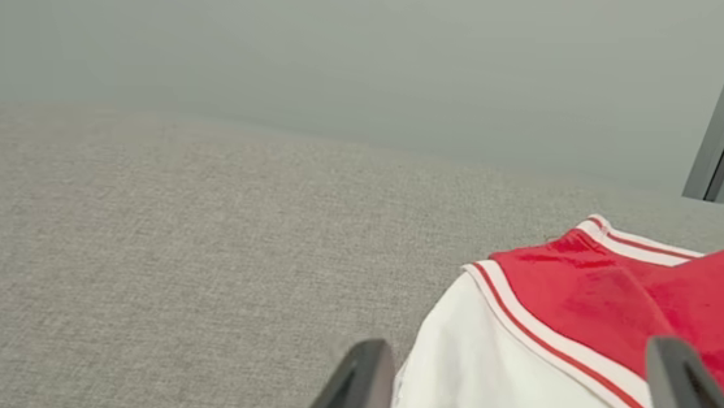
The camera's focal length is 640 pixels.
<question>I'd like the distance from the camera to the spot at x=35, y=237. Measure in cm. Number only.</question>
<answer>32.2</answer>
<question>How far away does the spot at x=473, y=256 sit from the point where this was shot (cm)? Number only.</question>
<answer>31.9</answer>
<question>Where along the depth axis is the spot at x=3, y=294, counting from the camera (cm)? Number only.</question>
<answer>28.3</answer>
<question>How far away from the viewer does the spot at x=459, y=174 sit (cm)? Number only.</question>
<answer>42.1</answer>
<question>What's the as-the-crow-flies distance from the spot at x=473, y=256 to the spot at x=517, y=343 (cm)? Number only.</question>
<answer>8.4</answer>
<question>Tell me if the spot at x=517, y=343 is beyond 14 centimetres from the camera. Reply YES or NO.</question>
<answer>YES</answer>
